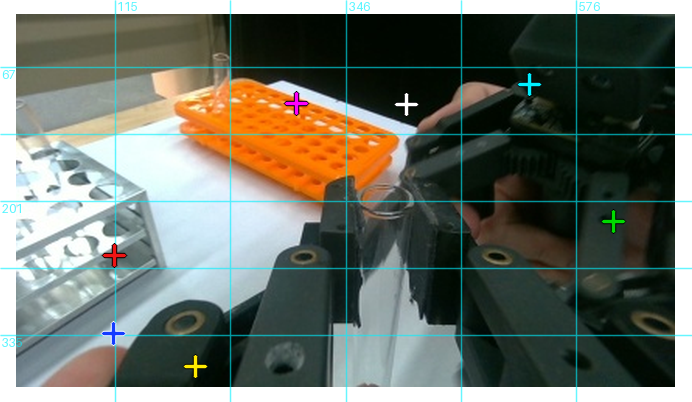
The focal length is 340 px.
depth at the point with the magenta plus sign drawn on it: 16.9 in
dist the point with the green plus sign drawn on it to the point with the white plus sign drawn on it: 44.0 in
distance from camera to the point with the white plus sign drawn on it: 45.8 in
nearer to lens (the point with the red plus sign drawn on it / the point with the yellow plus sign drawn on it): the point with the yellow plus sign drawn on it
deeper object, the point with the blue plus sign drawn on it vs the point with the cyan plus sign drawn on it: the point with the blue plus sign drawn on it
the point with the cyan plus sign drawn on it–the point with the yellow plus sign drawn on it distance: 5.6 in
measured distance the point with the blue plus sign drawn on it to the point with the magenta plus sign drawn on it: 12.3 in
